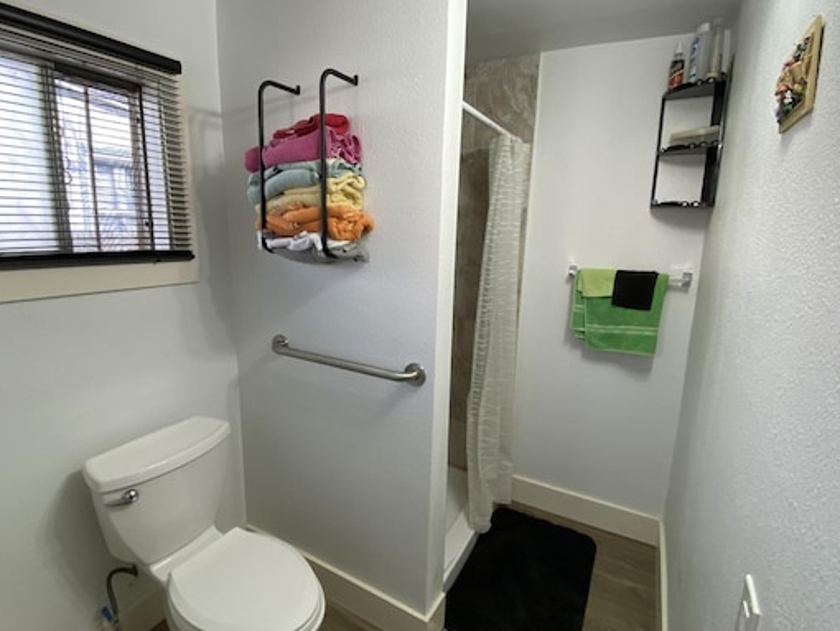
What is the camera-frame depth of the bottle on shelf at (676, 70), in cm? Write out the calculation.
Edges: (679, 44), (673, 89)
Actual size across the view ≈ 17.9 cm
Apparent size = sqrt((679 - 673)^2 + (89 - 44)^2) = 45 px
Focal length ≈ 420 px
Depth = focal length * actual size / apparent size = 420 * 17.9 / 45 = 167.1 cm
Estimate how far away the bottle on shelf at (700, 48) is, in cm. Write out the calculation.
Edges: (702, 24), (696, 82)
Actual size across the view ≈ 21.9 cm
Apparent size = sqrt((702 - 696)^2 + (82 - 24)^2) = 58 px
Depth = focal length * actual size / apparent size = 420 * 21.9 / 58 = 158.6 cm
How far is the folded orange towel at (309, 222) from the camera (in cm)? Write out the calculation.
Edges: (266, 222), (373, 222)
Actual size across the view ≈ 31.2 cm
Apparent size = 373 - 266 = 107 px
Depth = focal length * actual size / apparent size = 420 * 31.2 / 107 = 122.5 cm
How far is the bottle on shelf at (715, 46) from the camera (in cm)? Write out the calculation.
Edges: (717, 22), (712, 78)
Actual size across the view ≈ 21.1 cm
Apparent size = sqrt((717 - 712)^2 + (78 - 22)^2) = 56 px
Depth = focal length * actual size / apparent size = 420 * 21.1 / 56 = 158.2 cm
